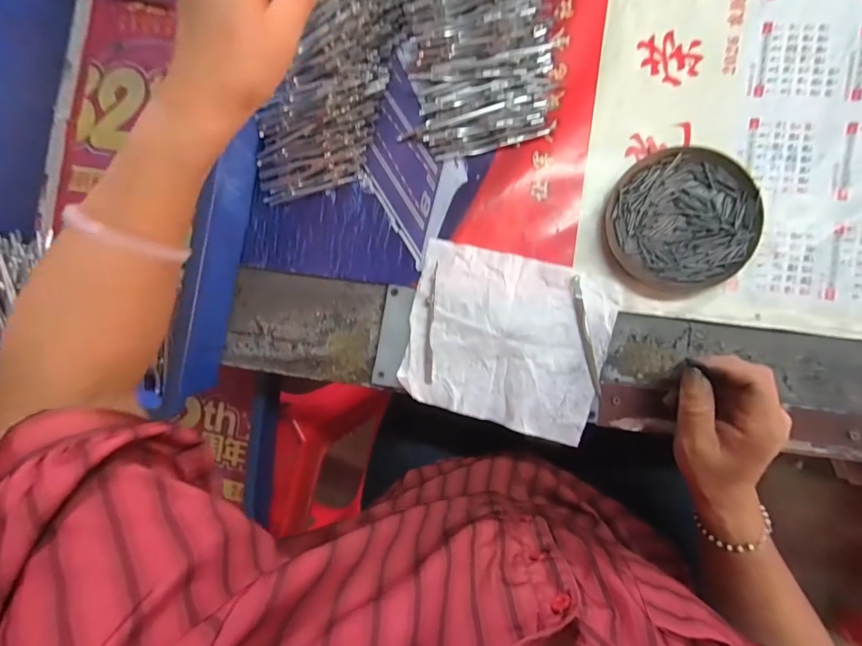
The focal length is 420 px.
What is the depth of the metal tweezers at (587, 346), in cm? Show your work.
Edges: (573, 276), (598, 402)
Actual size across the line of sight: about 11.2 cm
Size in pixels = sqrt((598 - 573)^2 + (402 - 276)^2) = 128 px
Distance = focal length * actual size / size in pixels = 420 * 11.2 / 128 = 36.8 cm
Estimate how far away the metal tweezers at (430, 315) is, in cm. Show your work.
Edges: (434, 265), (428, 384)
Actual size across the line of sight: about 10.9 cm
Size in pixels = sqrt((434 - 428)^2 + (384 - 265)^2) = 119 px
Distance = focal length * actual size / size in pixels = 420 * 10.9 / 119 = 38.5 cm
